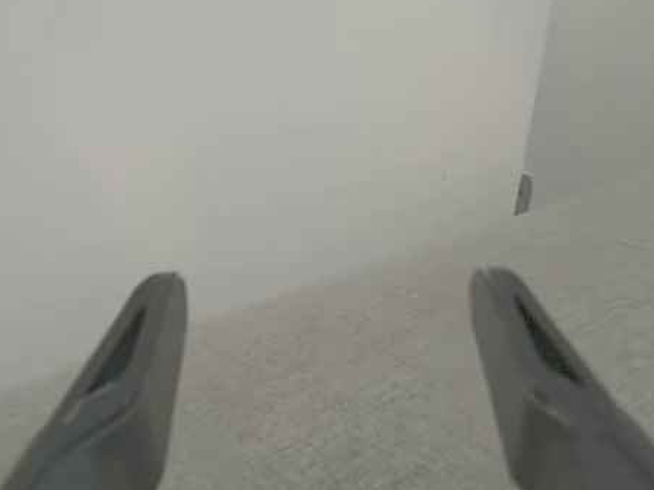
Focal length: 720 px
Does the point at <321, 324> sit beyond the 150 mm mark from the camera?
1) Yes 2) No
1) Yes
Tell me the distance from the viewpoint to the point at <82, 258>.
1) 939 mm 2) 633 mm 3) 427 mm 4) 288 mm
3) 427 mm
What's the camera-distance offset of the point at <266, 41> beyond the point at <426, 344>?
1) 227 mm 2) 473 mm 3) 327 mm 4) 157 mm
4) 157 mm
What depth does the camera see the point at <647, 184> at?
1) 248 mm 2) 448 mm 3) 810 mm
2) 448 mm
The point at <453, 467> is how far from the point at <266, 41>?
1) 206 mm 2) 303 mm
2) 303 mm
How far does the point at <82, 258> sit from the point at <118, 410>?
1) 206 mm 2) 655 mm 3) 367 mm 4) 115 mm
3) 367 mm
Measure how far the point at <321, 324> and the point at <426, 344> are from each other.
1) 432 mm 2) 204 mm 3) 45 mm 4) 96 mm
3) 45 mm
